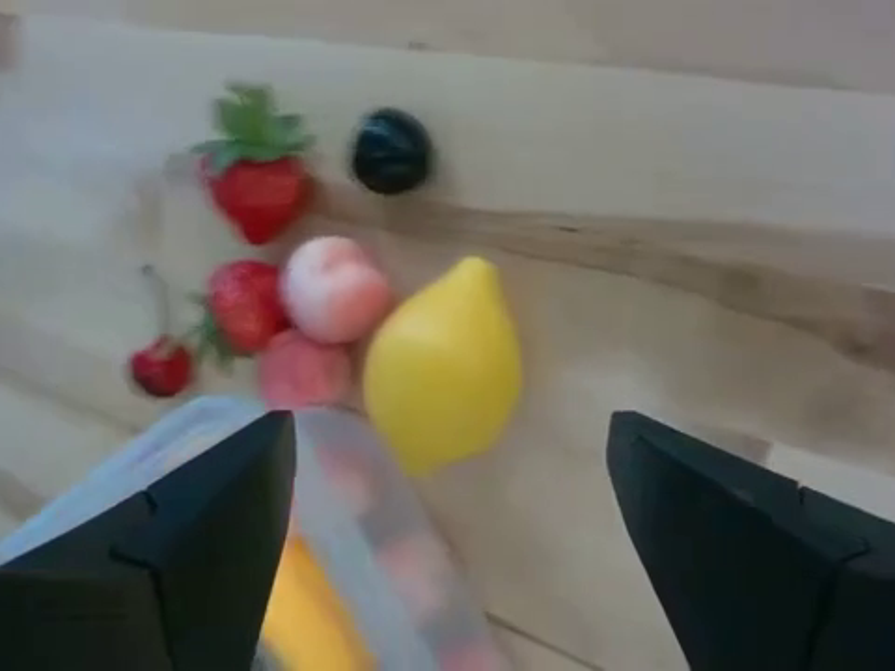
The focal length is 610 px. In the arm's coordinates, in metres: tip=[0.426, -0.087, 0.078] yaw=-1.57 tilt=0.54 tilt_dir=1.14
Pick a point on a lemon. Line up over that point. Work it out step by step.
Lemon: pixel (442, 366)
Spot straight below the gripper: (578, 365)
Error right in the image ≈ -0.028 m
Error up in the image ≈ 0.003 m
Image right, in the arm's axes = (cos(yaw), sin(yaw)) = (cos(-1.57), sin(-1.57)) = (0.001, -1.000)
Image up, in the arm's axes = (-sin(yaw), cos(yaw)) = (1.000, 0.001)
Move = error right · image right + error up · image up = -0.028 · (0.001, -1.000) + 0.003 · (1.000, 0.001) = (0.003, 0.028) m
New position = tip + move = (0.426, -0.087) + (0.003, 0.028) = (0.429, -0.059) m
Distance to move = √(0.003² + 0.028²) = 0.028 m
Lined up before the move (within 0.02 m)? 0.028 ≥ 0.02, so no
